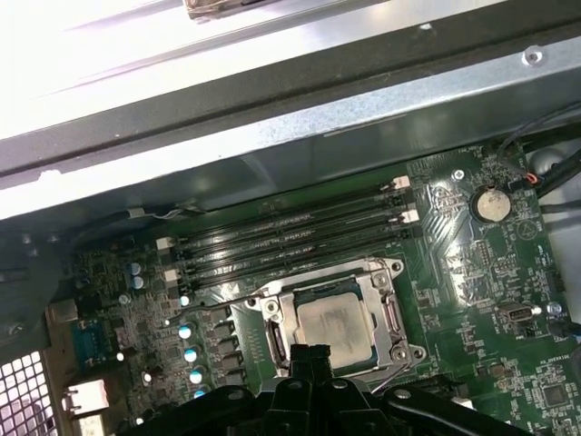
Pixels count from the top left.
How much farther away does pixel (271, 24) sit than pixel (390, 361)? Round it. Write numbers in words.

four centimetres

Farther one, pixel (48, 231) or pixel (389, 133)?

pixel (48, 231)

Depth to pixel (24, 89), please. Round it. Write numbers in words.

twenty-seven centimetres

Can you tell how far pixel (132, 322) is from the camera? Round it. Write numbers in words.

twenty-four centimetres

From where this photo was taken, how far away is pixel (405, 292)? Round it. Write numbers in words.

twenty-three centimetres

